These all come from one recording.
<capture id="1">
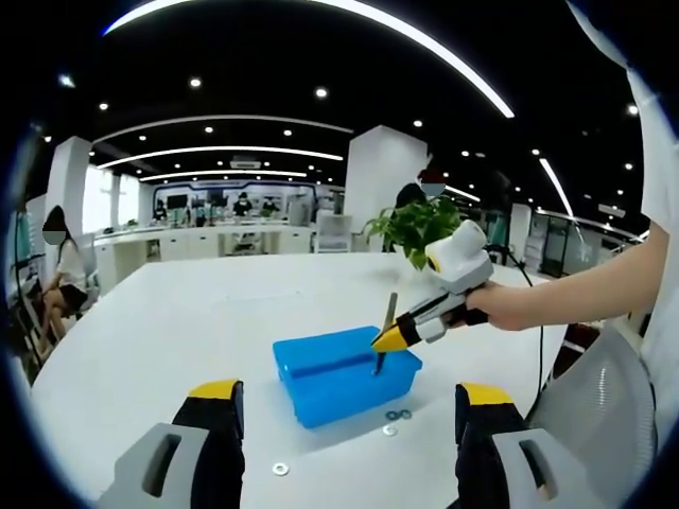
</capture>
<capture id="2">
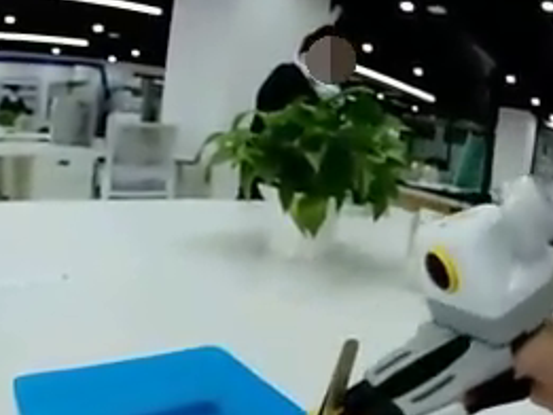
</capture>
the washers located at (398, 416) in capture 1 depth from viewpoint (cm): 23.5
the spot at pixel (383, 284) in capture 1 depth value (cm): 77.1
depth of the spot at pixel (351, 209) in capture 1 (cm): 375.1
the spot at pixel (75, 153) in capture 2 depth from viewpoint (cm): 263.7
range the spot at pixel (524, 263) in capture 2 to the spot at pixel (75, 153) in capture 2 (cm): 283.2
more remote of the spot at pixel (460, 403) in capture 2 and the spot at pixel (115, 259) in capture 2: spot at pixel (115, 259) in capture 2
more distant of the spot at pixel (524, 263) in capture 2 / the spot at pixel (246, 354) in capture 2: spot at pixel (246, 354) in capture 2
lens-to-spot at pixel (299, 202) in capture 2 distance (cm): 79.8
